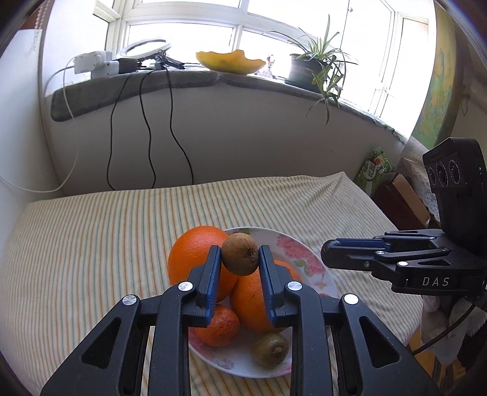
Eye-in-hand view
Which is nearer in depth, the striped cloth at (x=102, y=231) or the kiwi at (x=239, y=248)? The kiwi.
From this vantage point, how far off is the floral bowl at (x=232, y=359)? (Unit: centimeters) 11.7 cm.
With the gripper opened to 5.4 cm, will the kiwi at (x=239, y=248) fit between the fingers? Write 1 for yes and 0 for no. 1
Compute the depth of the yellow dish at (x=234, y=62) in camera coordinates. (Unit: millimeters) 335 mm.
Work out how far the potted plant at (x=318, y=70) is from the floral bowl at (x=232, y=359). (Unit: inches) 23.4 in.
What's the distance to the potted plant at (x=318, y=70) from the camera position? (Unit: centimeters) 37.8 cm.
